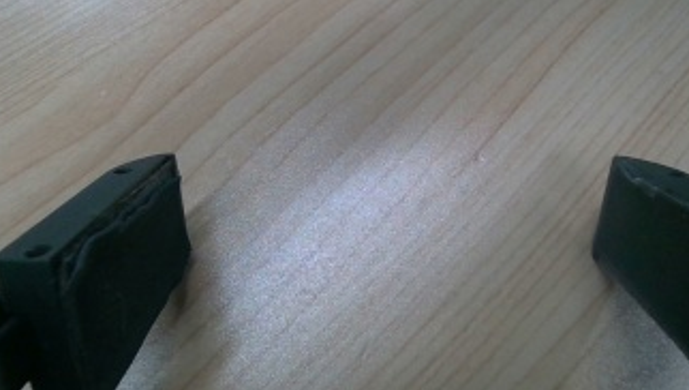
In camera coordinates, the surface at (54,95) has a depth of 0.118 m.
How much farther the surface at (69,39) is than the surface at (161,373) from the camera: 0.032 m.
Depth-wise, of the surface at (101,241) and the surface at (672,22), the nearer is the surface at (101,241).
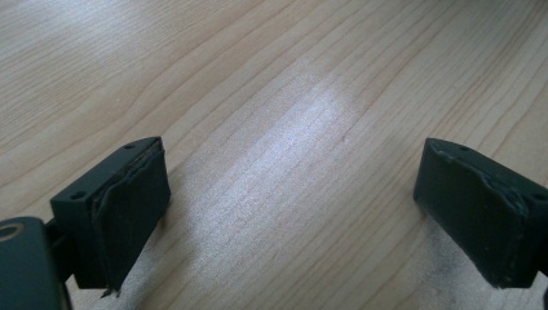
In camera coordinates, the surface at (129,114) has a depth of 0.114 m.
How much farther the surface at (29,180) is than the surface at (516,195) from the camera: 0.042 m.
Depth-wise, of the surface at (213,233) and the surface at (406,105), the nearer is the surface at (213,233).
